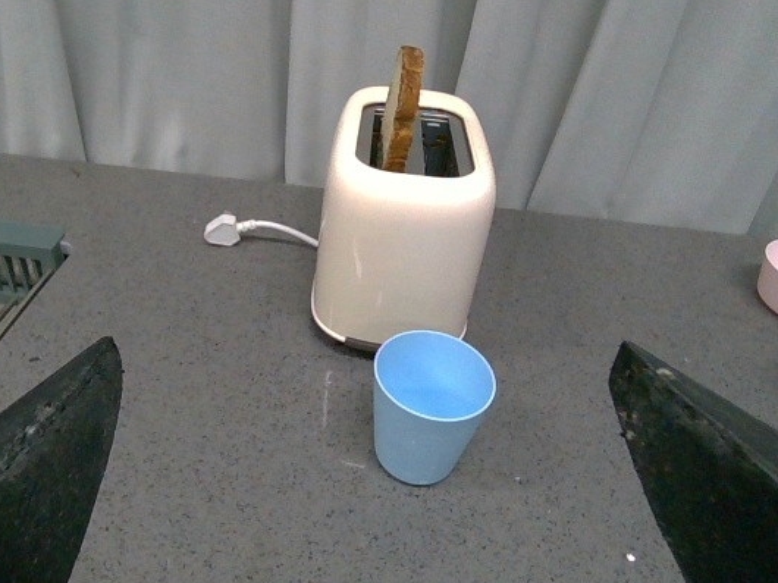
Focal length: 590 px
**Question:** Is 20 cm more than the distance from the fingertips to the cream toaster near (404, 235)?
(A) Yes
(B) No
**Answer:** B

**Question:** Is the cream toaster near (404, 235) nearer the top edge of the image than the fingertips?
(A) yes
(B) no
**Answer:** A

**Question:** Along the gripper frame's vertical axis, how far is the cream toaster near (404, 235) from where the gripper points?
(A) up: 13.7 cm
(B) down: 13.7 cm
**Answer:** B

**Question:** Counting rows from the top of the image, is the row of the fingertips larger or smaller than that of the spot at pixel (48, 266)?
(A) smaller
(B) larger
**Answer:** B

